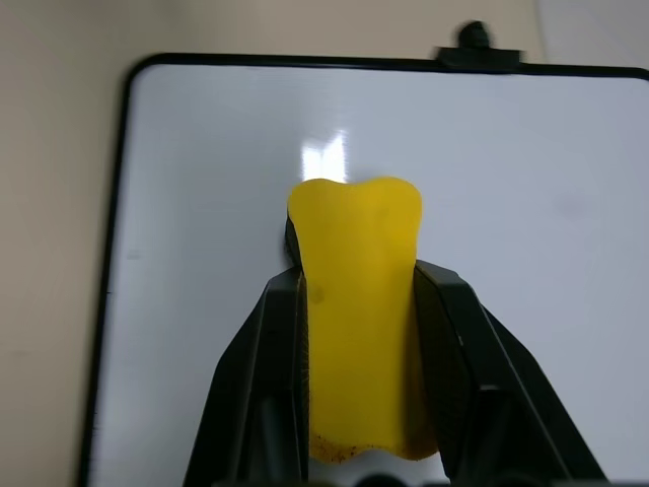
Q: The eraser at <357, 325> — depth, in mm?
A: roughly 90 mm
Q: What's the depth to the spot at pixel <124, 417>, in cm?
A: roughly 10.8 cm
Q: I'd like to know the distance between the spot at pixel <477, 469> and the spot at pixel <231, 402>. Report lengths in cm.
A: roughly 4.3 cm
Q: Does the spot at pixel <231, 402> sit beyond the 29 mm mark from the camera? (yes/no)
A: yes
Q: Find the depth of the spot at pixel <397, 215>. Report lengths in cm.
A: roughly 10.2 cm
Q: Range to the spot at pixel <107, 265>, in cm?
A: roughly 11.8 cm
